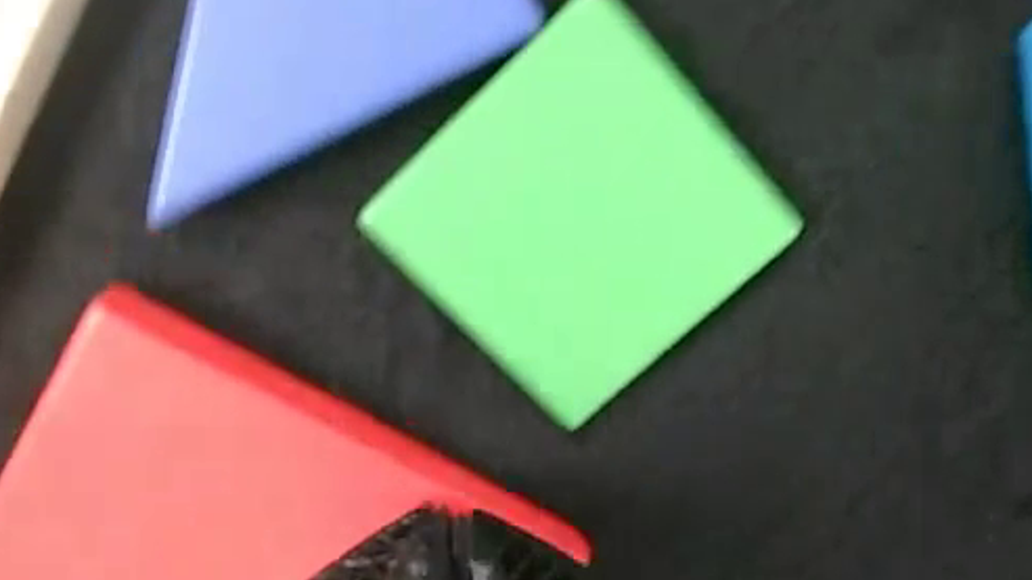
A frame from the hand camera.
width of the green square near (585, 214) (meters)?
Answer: 0.034 meters
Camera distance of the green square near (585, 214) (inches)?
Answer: 4.0 inches
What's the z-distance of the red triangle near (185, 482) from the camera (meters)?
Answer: 0.114 meters
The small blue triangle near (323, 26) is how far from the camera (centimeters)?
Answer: 9.5 centimeters
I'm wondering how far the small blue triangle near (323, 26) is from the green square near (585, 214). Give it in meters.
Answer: 0.032 meters
